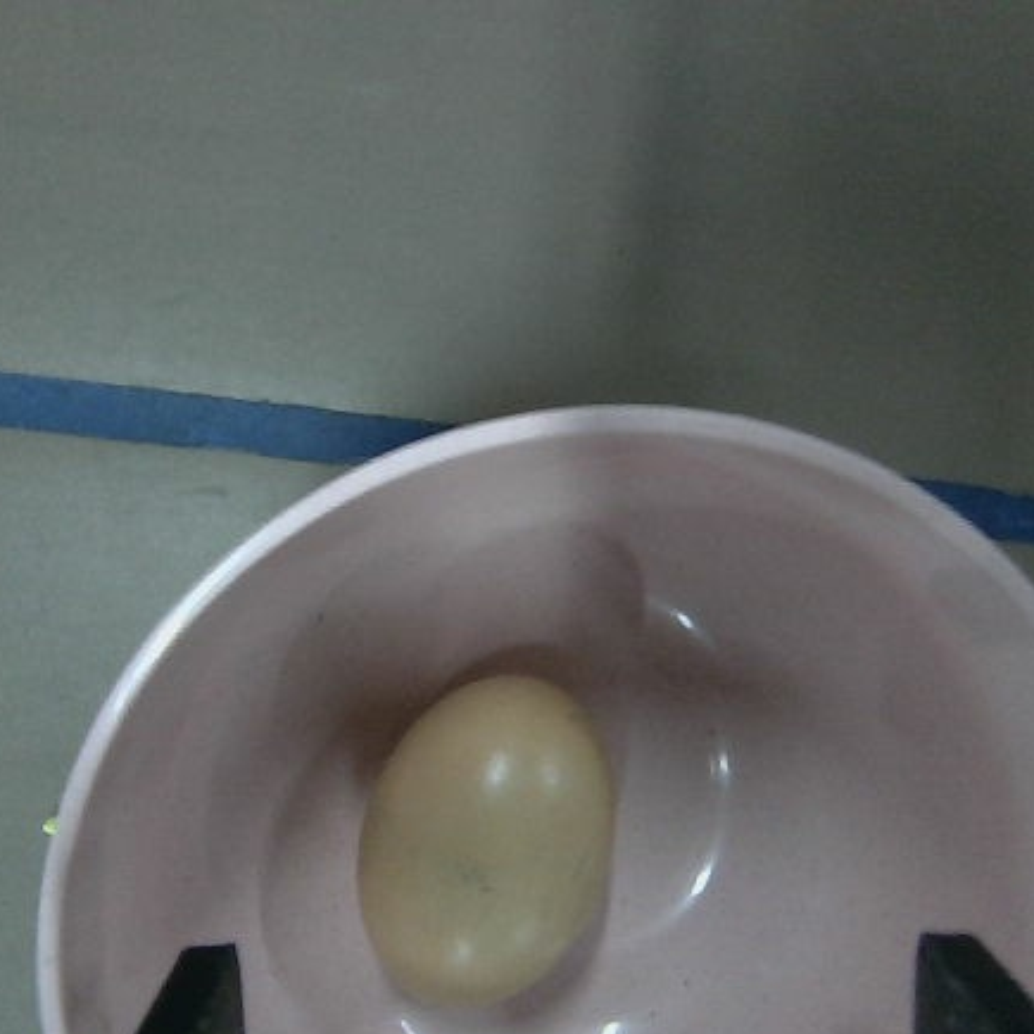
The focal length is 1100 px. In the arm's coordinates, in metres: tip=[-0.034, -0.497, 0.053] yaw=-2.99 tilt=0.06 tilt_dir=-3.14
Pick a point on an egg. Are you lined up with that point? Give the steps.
Egg: pixel (490, 809)
Where the gripper would land: (557, 925)
Gap right in the picture ≈ -0.010 m
Gap up in the picture ≈ 0.019 m
Picture right, in the arm's axes = (cos(yaw), sin(yaw)) = (cos(-2.99), sin(-2.99)) = (-0.989, -0.151)
Picture up, in the arm's axes = (-sin(yaw), cos(yaw)) = (0.151, -0.989)
Move = gap right * picture right + gap up * picture up = -0.010 * (-0.989, -0.151) + 0.019 * (0.151, -0.989) = (0.013, -0.017) m
Goal = tip + move = (-0.034, -0.497) + (0.013, -0.017) = (-0.021, -0.514) m
Distance to move = sqrt(0.013^2 + (-0.017)^2) = 0.021 m
Lined up (within 0.02 m)? 0.021 >= 0.02, so no
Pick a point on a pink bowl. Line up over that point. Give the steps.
Pink bowl: pixel (866, 749)
Where the gripper would land: (557, 925)
Gap right in the picture ≈ 0.054 m
Gap up in the picture ≈ 0.024 m
Picture right, in the arm's axes = (cos(yaw), sin(yaw)) = (cos(-2.99), sin(-2.99)) = (-0.989, -0.151)
Picture up, in the arm's axes = (-sin(yaw), cos(yaw)) = (0.151, -0.989)
Move = gap right * picture right + gap up * picture up = 0.054 * (-0.989, -0.151) + 0.024 * (0.151, -0.989) = (-0.050, -0.032) m
Goal = tip + move = (-0.034, -0.497) + (-0.050, -0.032) = (-0.084, -0.529) m
Distance to move = sqrt((-0.050)^2 + (-0.032)^2) = 0.059 m
Lined up already (within 0.02 m)? 0.059 >= 0.02, so no
